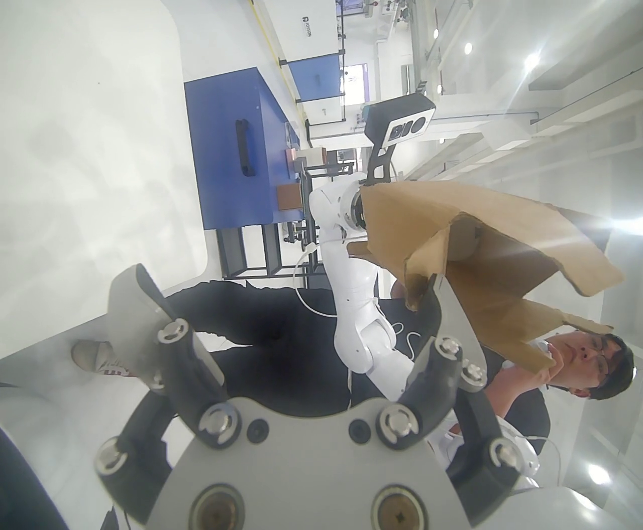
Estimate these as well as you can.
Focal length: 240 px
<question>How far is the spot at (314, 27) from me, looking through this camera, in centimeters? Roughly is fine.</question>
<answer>340 centimeters</answer>
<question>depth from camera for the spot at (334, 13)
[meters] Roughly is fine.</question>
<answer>3.13 meters</answer>
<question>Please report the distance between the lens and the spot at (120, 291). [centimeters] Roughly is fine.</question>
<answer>9 centimeters</answer>
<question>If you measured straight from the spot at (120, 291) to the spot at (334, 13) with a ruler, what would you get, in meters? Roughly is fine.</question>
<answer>4.68 meters</answer>
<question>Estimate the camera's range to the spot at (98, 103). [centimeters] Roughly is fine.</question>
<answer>33 centimeters</answer>
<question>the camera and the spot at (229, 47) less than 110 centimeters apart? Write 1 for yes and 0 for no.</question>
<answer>0</answer>
